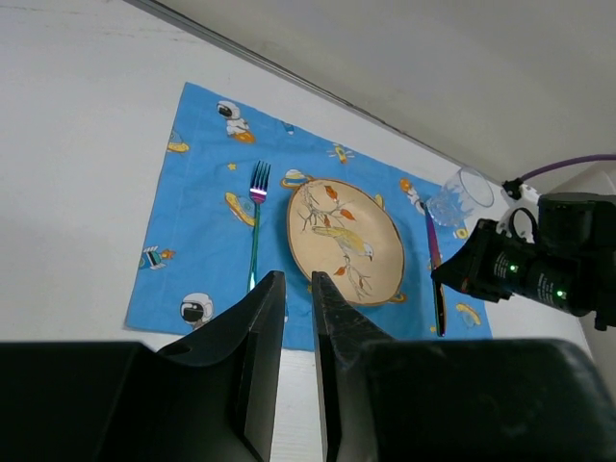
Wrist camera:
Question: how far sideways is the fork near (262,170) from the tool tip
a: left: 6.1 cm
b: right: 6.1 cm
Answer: a

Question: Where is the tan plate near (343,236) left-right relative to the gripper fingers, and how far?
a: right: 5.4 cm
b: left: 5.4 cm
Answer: a

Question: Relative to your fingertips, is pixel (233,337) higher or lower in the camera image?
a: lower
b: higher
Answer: a

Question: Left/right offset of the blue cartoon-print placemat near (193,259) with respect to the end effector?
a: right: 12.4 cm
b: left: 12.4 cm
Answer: b

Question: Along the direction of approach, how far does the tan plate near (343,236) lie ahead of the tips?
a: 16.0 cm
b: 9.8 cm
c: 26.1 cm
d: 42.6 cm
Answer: c

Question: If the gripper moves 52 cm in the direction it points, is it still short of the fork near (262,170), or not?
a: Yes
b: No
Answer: b

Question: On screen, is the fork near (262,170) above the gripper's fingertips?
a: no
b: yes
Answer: b

